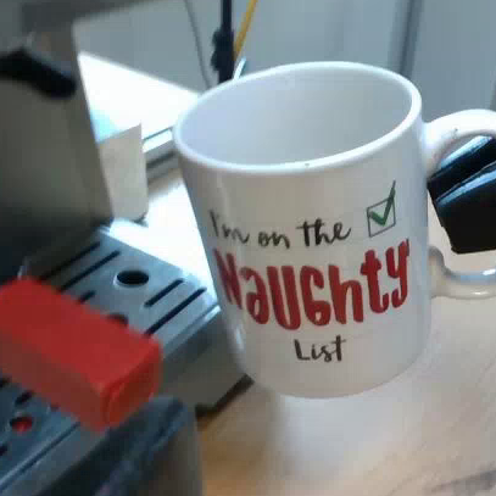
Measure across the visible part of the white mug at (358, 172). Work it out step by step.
Real size ≈ 11.3 cm
Opposite edges: (328, 63), (412, 362)
Apparent size = √((412 - 328)² + (362 - 63)²) = 311 px
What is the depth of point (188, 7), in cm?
130.8
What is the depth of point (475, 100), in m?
1.371
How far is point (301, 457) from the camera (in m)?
0.412
